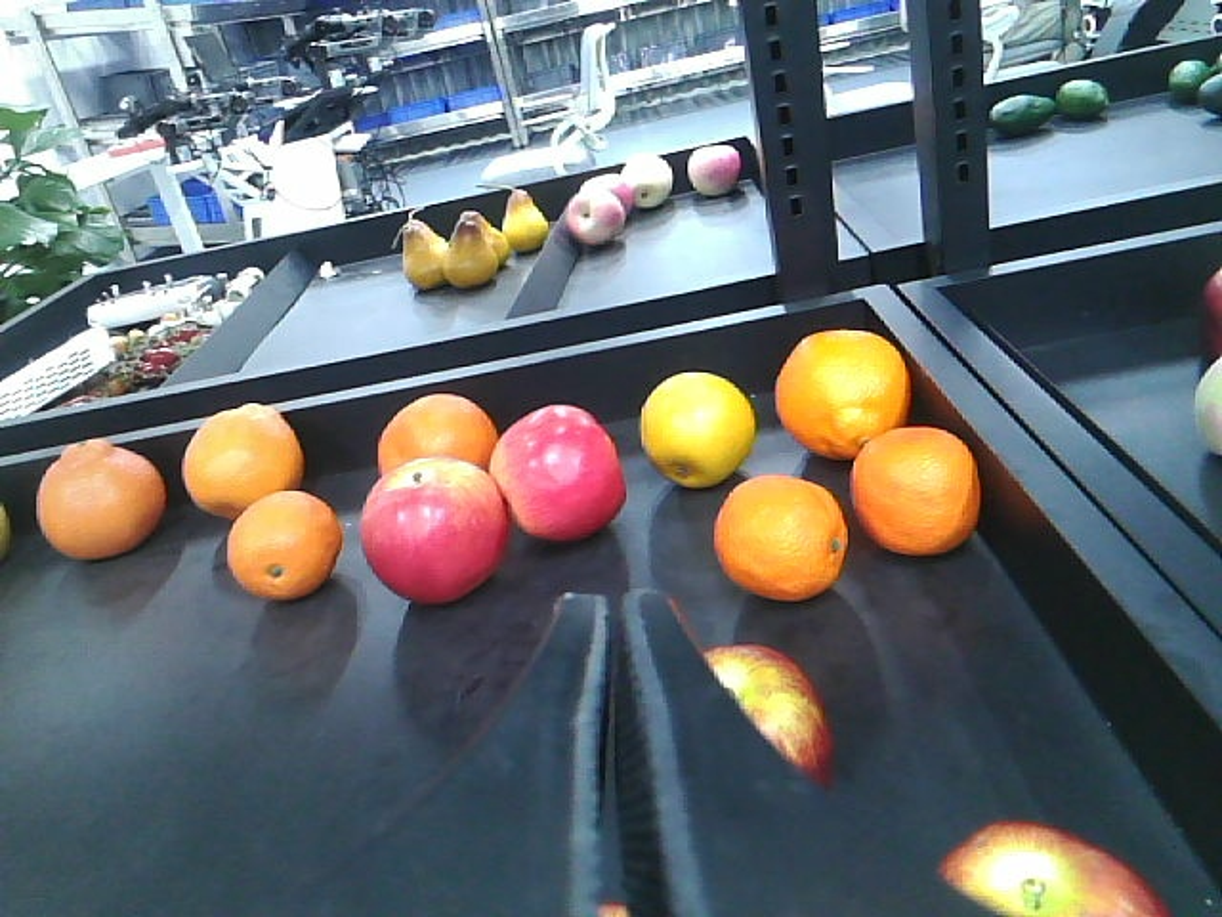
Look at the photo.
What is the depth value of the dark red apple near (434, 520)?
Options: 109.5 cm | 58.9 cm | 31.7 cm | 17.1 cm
58.9 cm
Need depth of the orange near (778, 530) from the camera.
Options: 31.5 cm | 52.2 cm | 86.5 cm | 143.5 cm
52.2 cm
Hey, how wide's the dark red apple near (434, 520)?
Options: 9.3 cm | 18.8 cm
9.3 cm
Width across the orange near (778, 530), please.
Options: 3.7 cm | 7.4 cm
7.4 cm
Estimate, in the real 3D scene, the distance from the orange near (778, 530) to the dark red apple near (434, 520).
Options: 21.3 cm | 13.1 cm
21.3 cm
